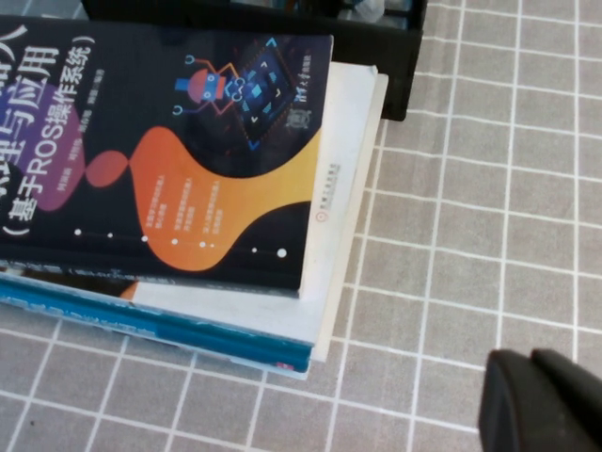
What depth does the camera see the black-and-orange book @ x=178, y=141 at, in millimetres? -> 337
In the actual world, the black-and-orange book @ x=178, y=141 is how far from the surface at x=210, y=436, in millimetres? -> 182
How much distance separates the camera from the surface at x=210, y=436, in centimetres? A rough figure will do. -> 36
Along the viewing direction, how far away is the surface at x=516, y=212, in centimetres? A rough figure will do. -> 42
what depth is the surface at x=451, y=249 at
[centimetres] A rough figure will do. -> 41
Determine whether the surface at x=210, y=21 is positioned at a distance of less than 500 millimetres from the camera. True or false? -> true
